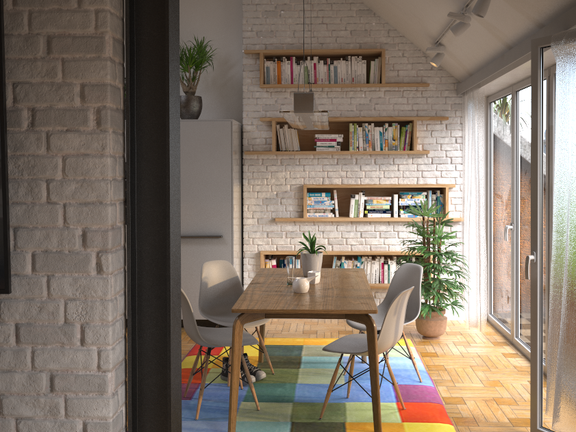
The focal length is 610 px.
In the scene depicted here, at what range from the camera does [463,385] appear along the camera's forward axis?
430 cm

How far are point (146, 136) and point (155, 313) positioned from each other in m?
0.57

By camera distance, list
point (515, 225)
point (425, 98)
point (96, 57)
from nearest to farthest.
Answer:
point (96, 57), point (515, 225), point (425, 98)

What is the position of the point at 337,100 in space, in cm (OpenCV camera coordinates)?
(50, -117, 611)

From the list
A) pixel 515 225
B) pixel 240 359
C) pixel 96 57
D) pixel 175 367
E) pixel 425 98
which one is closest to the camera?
pixel 96 57

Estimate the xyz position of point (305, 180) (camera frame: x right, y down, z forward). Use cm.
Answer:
(18, -37, 619)

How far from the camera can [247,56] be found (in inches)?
242

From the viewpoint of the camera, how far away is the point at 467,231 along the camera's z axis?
5663 mm

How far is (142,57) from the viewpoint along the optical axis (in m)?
1.93

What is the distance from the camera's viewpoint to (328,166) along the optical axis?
6.16 meters

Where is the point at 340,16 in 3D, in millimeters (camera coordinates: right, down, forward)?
(529, -2026, 6050)

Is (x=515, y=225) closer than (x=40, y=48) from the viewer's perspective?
No

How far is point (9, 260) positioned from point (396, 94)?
16.0 ft

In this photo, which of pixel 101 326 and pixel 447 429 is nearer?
pixel 101 326

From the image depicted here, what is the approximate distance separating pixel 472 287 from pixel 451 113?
1.75 meters

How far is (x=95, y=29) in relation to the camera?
5.81 feet

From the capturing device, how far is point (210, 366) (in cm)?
473

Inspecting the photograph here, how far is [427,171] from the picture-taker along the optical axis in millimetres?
6104

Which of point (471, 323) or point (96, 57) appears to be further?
point (471, 323)

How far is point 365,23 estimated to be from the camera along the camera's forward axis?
603 cm

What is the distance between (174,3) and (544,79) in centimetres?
226

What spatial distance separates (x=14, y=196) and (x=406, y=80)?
15.9 feet

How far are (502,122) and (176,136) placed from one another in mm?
4357
